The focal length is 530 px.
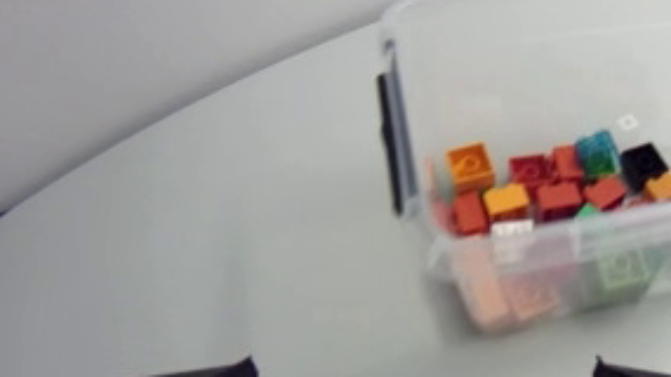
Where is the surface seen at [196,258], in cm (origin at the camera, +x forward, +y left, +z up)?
(47.3, 12.8, -6.1)

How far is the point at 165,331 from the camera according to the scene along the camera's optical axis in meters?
0.438

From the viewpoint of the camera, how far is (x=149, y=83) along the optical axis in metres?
0.578

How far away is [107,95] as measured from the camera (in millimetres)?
566

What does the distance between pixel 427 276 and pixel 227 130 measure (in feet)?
0.897

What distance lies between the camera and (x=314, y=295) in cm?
42.1

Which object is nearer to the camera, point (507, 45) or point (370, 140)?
point (507, 45)

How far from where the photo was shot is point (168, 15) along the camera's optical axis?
0.527 metres

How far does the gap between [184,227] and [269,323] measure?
142 mm

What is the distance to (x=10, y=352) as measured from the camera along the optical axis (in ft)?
1.556

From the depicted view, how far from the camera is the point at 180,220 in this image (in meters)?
0.504

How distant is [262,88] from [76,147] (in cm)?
24.2

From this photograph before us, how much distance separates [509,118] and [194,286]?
298mm

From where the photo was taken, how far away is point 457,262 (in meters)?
0.220

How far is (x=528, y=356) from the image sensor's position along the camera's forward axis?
347 mm

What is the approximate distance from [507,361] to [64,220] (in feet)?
1.596

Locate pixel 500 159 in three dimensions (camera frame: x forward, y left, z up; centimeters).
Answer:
(41.9, -13.3, 2.5)

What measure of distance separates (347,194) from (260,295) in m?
0.116

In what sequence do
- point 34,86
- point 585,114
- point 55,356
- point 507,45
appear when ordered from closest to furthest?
point 507,45 → point 585,114 → point 55,356 → point 34,86

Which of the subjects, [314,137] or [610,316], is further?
[314,137]

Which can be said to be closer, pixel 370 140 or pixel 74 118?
pixel 370 140

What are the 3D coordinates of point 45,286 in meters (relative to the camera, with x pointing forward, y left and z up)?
(0.508, 0.315, -0.095)

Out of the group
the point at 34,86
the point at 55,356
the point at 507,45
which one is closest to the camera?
the point at 507,45
